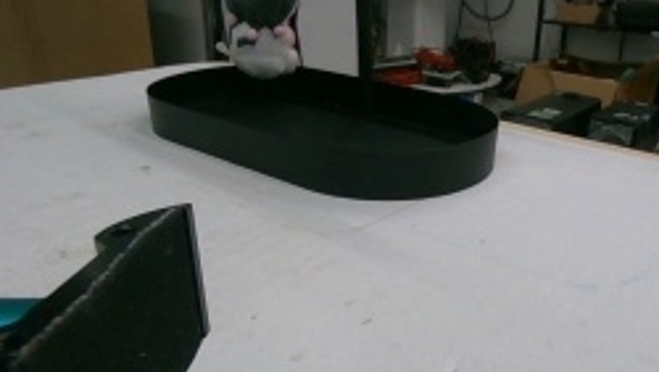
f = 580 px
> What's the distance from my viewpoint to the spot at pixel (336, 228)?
Approx. 11.8 inches.
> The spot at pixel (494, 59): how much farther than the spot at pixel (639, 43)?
Approx. 24.6 inches.
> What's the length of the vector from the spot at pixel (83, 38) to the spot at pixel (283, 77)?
Approx. 66.1 inches.
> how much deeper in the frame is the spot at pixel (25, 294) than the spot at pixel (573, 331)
Approx. 1.7 inches.
